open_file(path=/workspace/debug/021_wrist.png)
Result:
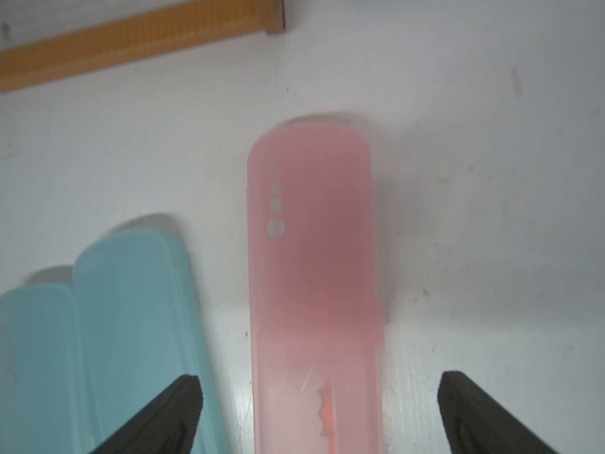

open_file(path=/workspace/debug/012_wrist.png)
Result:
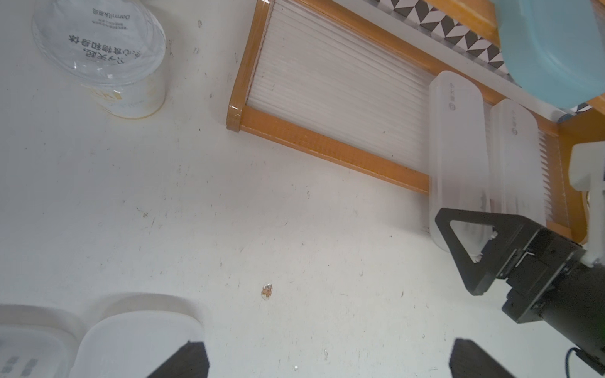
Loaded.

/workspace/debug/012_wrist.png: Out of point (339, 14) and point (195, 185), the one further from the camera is point (339, 14).
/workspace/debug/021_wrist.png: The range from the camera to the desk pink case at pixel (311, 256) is 15.3 cm.
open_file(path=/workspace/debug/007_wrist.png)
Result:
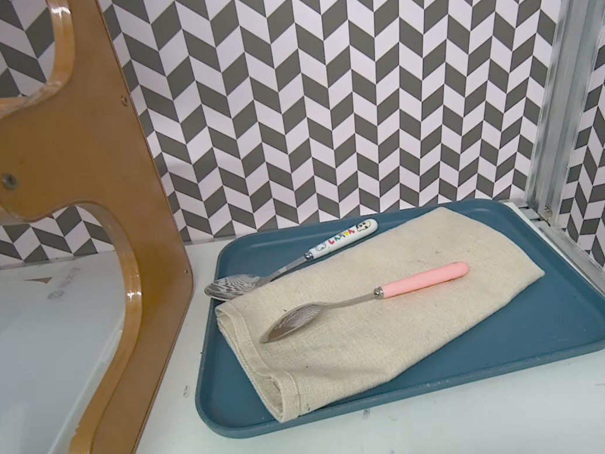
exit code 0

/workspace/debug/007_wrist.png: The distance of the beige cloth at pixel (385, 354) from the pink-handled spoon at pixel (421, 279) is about 8.3 cm.
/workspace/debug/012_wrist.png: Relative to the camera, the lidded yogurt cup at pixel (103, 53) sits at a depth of 18.3 cm.
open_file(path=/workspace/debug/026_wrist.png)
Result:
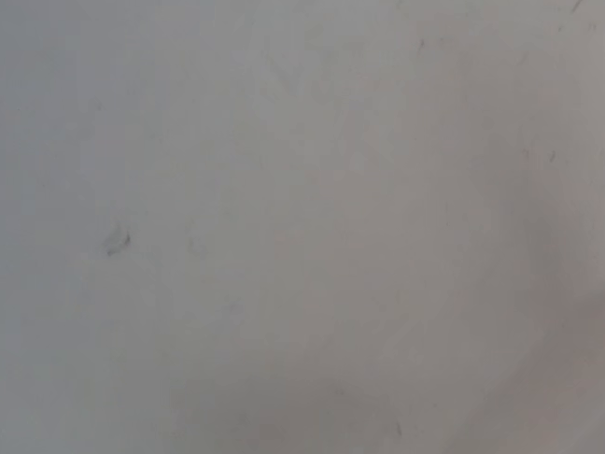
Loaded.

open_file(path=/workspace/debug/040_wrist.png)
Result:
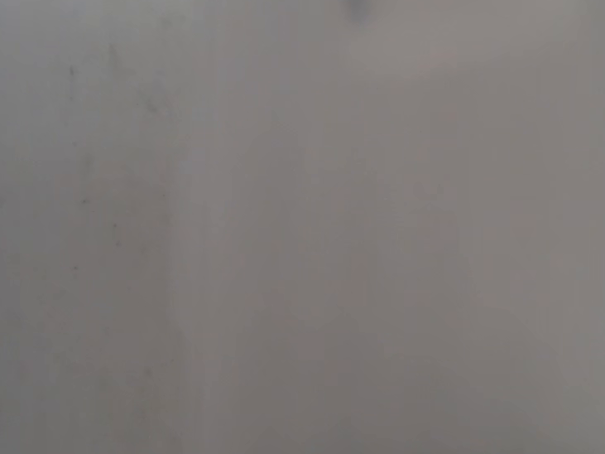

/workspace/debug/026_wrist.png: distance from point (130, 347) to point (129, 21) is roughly 6.4 cm
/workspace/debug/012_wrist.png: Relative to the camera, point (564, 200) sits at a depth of 39.8 cm.
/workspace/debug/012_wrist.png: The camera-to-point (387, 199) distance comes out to 30.3 cm.
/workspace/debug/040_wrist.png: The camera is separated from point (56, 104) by 11.0 cm.
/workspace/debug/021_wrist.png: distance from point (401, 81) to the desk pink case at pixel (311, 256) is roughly 11.1 cm
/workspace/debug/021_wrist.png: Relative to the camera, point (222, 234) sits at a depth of 16.9 cm.
